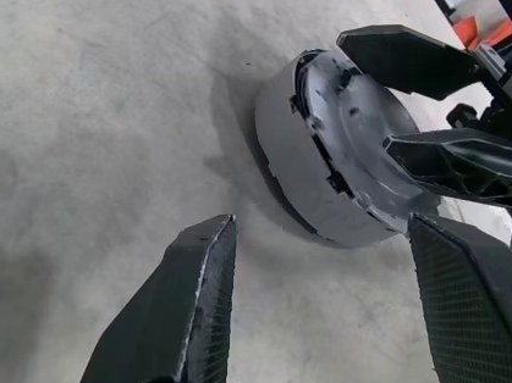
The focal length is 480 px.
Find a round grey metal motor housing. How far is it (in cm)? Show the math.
Pixel: (325, 118)
Edges: (289, 63), (396, 233)
Span in pixels = sqrt((396 - 289)^2 + (233 - 63)^2) = 201 px
Real span: about 8.0 cm
Distance = focal length * real span / span in pixels = 480 * 8.0 / 201 = 19.1 cm
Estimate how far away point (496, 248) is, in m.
0.08
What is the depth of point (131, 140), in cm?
14.4
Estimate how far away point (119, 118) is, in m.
0.14
